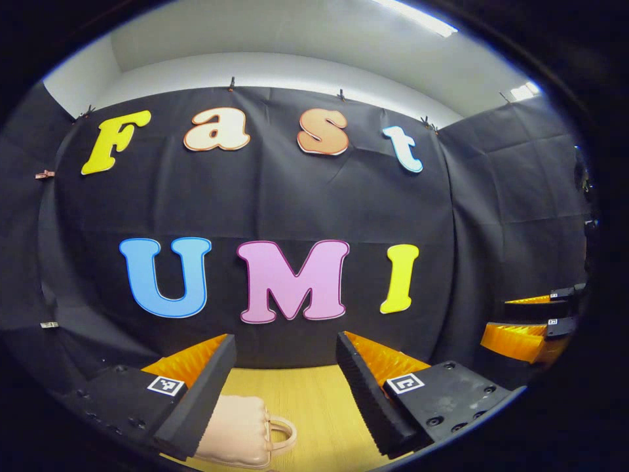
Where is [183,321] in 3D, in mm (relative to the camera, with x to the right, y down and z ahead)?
(-377, 290, 480)

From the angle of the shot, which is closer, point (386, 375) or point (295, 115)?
point (386, 375)

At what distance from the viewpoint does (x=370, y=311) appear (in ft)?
2.069

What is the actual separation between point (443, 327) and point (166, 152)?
49.24 inches

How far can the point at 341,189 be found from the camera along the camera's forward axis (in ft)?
2.022

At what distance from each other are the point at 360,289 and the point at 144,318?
2.309 feet

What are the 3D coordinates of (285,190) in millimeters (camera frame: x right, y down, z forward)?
(-76, -143, 562)

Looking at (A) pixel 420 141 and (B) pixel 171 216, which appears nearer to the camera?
(B) pixel 171 216

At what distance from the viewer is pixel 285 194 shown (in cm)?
56.1

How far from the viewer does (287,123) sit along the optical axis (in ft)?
1.911

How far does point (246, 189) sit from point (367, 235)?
1.277ft

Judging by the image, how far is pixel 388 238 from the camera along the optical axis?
651 mm

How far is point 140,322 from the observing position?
44.6cm

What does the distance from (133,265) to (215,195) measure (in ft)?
1.162

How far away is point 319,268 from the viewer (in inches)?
22.83

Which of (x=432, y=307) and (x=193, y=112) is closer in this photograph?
(x=193, y=112)

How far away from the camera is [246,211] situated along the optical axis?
535 mm
